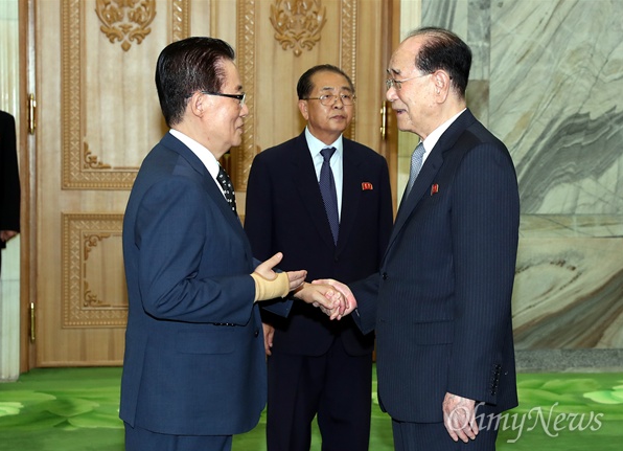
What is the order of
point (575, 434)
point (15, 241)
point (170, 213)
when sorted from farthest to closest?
point (15, 241), point (575, 434), point (170, 213)

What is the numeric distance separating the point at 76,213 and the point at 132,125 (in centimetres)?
73

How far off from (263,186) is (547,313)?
3151 mm

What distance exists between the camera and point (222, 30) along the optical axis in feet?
21.1

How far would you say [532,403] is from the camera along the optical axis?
5.71 m

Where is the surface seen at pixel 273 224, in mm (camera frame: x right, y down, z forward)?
(-170, -5, 4125)

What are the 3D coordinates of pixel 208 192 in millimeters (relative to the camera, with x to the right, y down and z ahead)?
(-288, -94, 2588)

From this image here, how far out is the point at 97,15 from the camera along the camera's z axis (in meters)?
6.34

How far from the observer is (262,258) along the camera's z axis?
157 inches

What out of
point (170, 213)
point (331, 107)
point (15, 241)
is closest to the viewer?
point (170, 213)

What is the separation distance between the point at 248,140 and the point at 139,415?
159 inches

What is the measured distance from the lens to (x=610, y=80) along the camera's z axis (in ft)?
21.3

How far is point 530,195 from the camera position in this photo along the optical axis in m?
6.45

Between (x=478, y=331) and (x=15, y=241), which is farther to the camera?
(x=15, y=241)

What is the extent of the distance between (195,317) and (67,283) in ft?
13.8

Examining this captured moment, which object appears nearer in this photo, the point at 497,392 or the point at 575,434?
the point at 497,392

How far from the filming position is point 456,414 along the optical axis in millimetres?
2580

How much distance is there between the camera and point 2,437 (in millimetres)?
4874

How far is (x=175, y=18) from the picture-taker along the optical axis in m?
6.38

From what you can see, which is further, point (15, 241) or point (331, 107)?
point (15, 241)

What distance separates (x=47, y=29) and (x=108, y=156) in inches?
37.4

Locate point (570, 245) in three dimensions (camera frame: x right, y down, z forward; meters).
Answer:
(1.82, 0.14, 6.50)

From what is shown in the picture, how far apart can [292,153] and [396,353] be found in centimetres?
160
